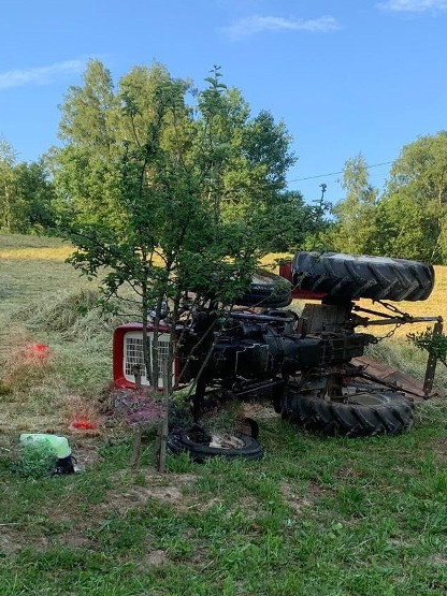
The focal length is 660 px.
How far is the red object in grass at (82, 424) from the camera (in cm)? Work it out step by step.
Endpoints: (69, 425), (97, 426)
Physical span ≈ 24.6 cm
Apparent span = √((97 - 69)² + (426 - 425)²) = 28 px
Depth = focal length · physical span / apparent span = 660 · 24.6 / 28 = 579.9 cm
